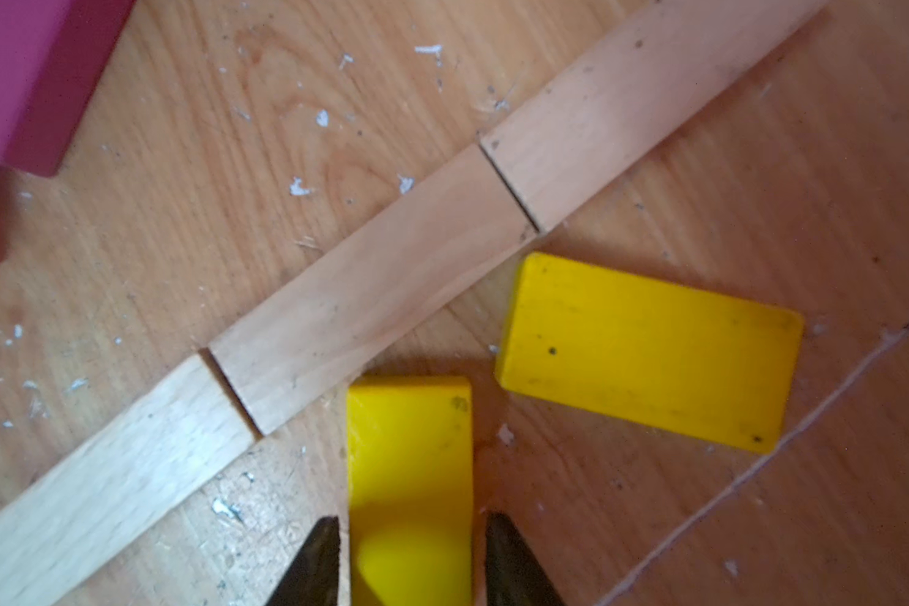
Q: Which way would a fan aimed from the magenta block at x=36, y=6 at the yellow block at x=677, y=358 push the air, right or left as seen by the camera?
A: right
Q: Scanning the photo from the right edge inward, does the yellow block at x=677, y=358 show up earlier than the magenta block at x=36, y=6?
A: yes
